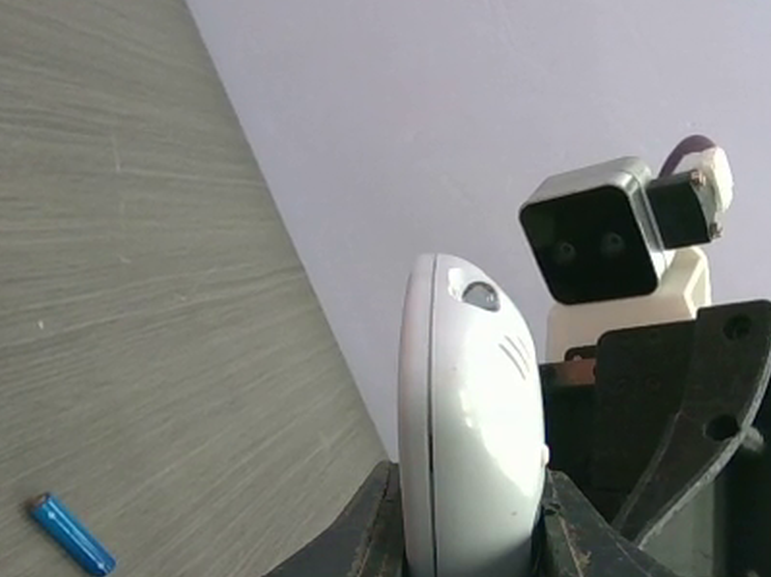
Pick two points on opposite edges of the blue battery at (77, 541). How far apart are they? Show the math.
Real span ≈ 4.3 cm
Opposite edges: (36, 498), (107, 572)
Apparent span = sqrt((107 - 36)^2 + (572 - 498)^2) = 103 px
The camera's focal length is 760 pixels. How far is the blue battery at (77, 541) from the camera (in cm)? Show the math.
Depth = focal length * real span / apparent span = 760 * 4.3 / 103 = 31.7 cm
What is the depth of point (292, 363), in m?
0.607
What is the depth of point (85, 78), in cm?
46.5
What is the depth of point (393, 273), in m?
0.734
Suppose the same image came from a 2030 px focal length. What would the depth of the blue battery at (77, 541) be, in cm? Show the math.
Depth = focal length * real span / apparent span = 2030 * 4.3 / 103 = 84.7 cm
